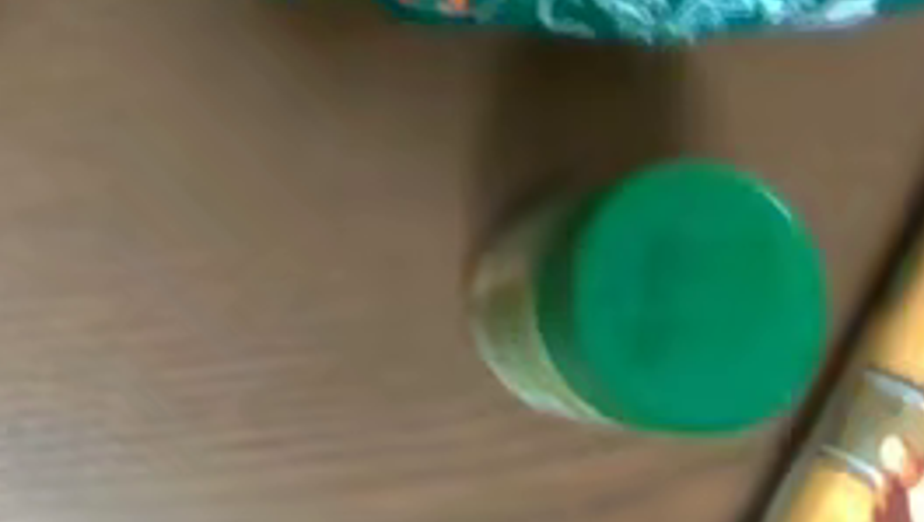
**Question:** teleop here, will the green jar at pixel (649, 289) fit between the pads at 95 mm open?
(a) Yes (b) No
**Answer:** (a) Yes

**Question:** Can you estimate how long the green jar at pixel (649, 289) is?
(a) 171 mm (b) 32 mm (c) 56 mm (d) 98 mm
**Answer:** (d) 98 mm

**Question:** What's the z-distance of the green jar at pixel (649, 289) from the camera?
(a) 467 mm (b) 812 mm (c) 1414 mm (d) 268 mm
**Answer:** (d) 268 mm

